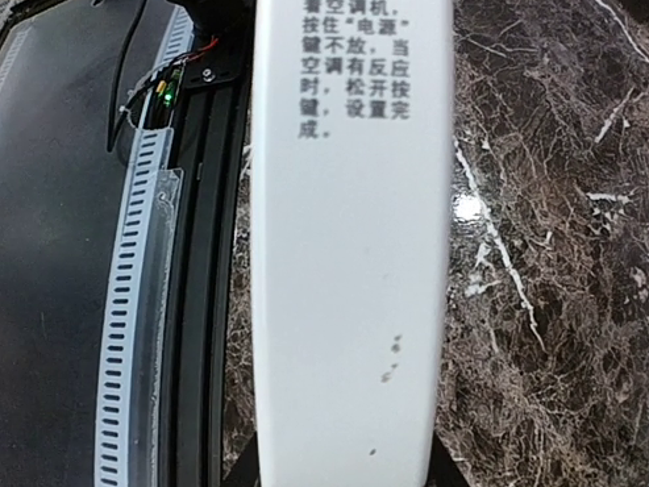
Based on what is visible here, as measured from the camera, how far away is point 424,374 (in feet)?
0.212

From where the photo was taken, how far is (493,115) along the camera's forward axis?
36.6 cm

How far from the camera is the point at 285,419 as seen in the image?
0.066m

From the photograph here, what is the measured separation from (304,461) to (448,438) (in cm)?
26.1

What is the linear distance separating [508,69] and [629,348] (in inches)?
10.63

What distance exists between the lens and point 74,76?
51.9 centimetres

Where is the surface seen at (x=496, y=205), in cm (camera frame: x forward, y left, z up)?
(33.9, -13.6, 2.9)

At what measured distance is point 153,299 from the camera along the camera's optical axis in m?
0.375

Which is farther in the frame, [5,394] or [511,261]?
[5,394]

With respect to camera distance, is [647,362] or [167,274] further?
[167,274]

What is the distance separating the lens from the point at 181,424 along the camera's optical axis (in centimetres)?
33.4

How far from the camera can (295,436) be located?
0.067 meters

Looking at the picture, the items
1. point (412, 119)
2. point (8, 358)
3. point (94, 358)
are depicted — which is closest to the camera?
point (412, 119)

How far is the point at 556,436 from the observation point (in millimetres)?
271

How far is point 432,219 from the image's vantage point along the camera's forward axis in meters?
0.061

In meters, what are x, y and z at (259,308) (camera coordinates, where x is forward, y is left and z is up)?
(0.064, 0.009, -0.009)

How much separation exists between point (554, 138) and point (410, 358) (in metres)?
0.353

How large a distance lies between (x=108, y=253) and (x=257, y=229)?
0.396 m

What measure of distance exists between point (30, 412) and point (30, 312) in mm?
105

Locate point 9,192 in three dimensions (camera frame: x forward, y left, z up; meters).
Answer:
(0.476, 0.400, 0.059)

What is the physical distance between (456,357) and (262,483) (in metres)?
0.263

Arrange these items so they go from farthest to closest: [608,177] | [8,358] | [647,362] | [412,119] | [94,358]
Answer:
[8,358]
[94,358]
[608,177]
[647,362]
[412,119]

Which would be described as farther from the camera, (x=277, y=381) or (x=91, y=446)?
(x=91, y=446)
